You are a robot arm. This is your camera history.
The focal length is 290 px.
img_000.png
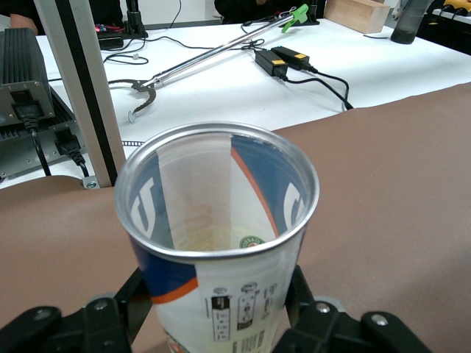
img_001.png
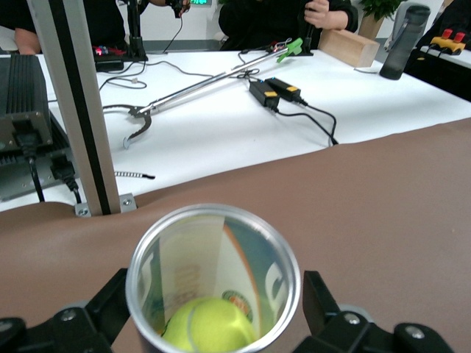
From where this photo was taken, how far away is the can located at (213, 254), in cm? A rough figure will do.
Roughly 17 centimeters.
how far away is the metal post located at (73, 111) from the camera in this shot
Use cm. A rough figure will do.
Estimated at 29 centimeters.
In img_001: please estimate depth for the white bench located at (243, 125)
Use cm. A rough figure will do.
66 centimeters, roughly.
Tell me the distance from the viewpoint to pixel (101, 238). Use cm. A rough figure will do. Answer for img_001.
Roughly 36 centimeters.
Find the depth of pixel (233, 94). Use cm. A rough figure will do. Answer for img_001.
It's roughly 78 centimeters from the lens.
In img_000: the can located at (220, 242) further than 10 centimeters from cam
Yes.
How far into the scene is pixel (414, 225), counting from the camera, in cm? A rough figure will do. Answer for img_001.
Somewhere near 46 centimeters.
